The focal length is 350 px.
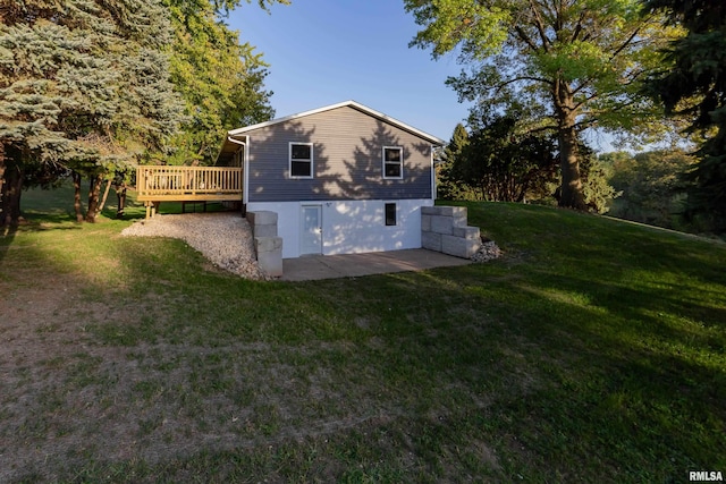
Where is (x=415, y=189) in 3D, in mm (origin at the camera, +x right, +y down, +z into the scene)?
(2211, -2187, 14797)

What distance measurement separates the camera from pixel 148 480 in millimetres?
2777

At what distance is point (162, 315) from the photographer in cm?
573

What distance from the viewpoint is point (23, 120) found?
281 inches

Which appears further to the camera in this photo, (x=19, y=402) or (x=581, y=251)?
(x=581, y=251)

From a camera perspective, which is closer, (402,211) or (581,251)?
(581,251)

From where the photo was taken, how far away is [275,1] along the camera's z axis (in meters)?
16.0

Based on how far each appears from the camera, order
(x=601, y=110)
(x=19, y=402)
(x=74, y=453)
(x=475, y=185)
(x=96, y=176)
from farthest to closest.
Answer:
1. (x=475, y=185)
2. (x=601, y=110)
3. (x=96, y=176)
4. (x=19, y=402)
5. (x=74, y=453)

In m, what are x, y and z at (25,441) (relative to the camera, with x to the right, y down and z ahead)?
(-2.93, 1.73, 3.06)

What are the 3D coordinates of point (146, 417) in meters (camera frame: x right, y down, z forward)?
(-2.13, 1.73, 3.47)

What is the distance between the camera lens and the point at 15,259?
804 cm

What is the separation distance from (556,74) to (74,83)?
17537 mm

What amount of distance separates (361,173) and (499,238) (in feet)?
19.1

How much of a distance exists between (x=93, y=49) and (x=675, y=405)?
12961mm

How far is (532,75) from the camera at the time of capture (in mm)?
18156

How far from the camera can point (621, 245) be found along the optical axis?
11.9 metres

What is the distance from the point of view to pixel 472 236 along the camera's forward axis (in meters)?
12.1

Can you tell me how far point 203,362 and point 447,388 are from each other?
310 cm

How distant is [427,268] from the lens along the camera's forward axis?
1073 cm

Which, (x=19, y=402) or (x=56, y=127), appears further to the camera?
(x=56, y=127)

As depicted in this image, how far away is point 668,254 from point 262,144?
44.3ft

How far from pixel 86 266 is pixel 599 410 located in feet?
30.8

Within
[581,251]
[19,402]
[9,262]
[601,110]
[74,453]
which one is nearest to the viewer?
[74,453]
